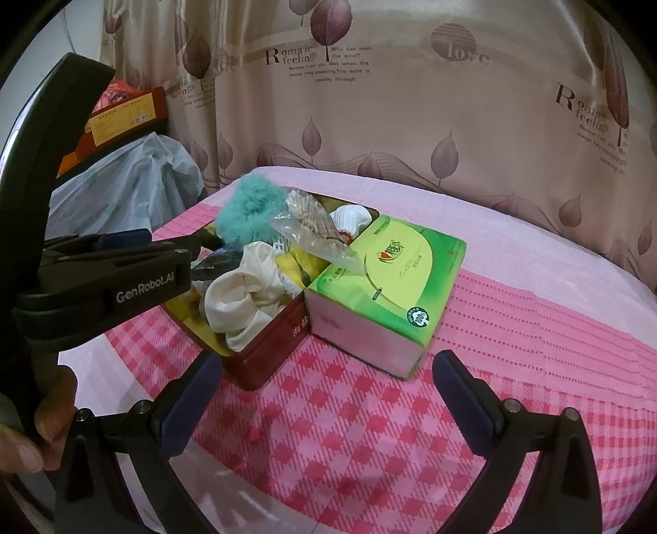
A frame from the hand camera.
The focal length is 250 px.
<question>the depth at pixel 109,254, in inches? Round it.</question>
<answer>3 in</answer>
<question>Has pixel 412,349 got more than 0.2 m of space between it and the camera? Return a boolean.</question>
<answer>False</answer>
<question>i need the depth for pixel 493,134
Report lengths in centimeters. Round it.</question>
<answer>30 cm</answer>
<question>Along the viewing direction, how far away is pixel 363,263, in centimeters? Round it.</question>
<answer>19 cm</answer>
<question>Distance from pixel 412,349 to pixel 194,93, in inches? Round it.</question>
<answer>27 in</answer>
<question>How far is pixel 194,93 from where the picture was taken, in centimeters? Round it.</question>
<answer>42 cm</answer>
